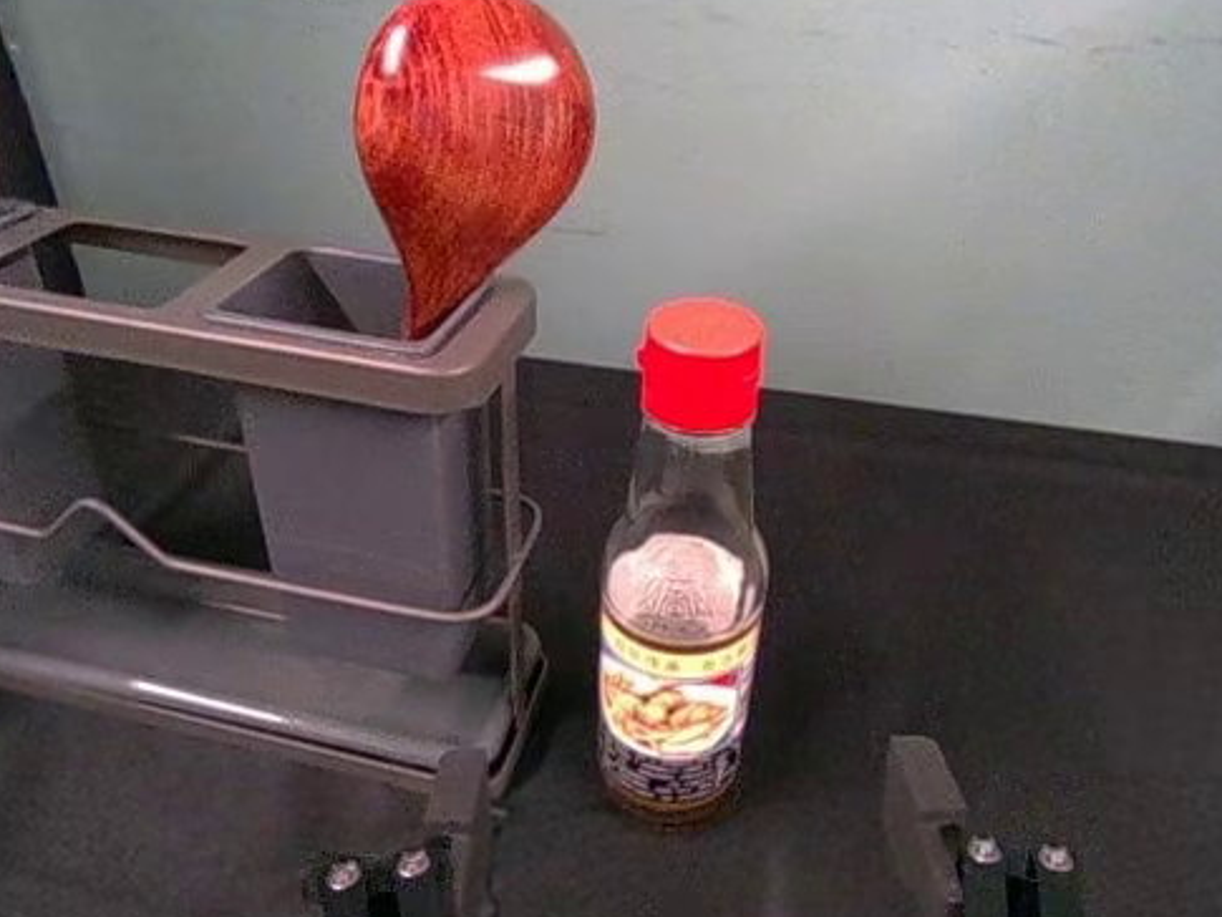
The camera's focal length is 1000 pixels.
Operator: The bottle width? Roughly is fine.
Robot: roughly 4 cm
